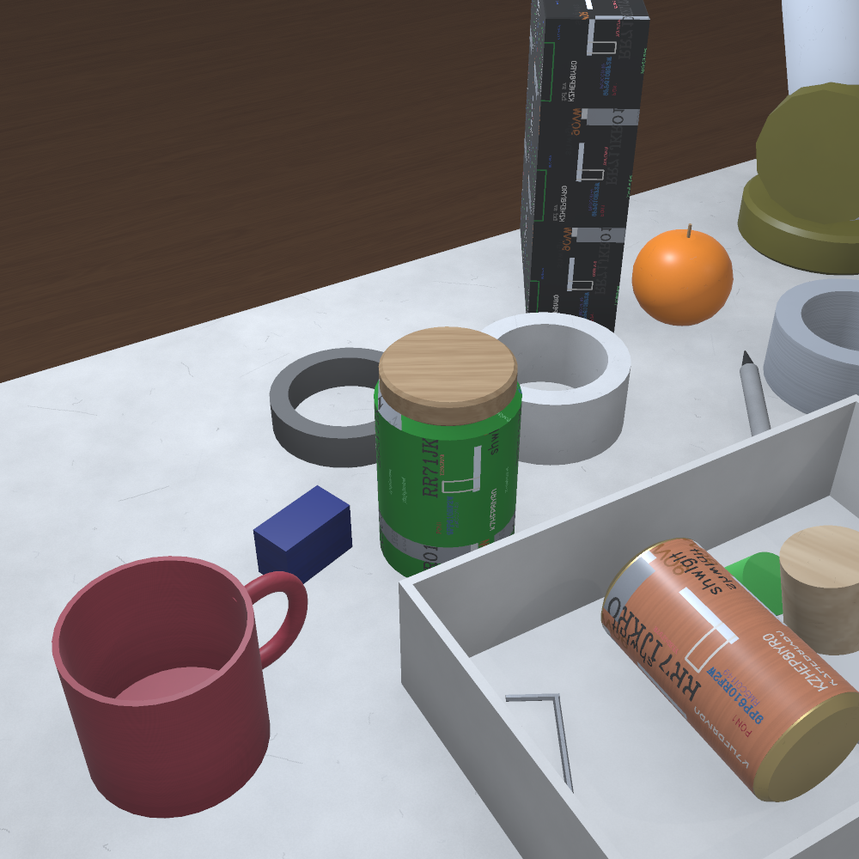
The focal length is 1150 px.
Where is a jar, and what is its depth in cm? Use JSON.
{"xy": [445, 446], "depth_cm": 57.4}
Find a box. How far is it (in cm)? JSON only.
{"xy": [580, 152], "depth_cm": 75.8}
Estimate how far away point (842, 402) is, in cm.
65.5
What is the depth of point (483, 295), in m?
0.888
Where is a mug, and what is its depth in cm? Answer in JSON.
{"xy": [163, 654], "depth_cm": 58.6}
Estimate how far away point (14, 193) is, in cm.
269.6
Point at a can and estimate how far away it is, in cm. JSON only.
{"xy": [732, 669], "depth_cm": 51.8}
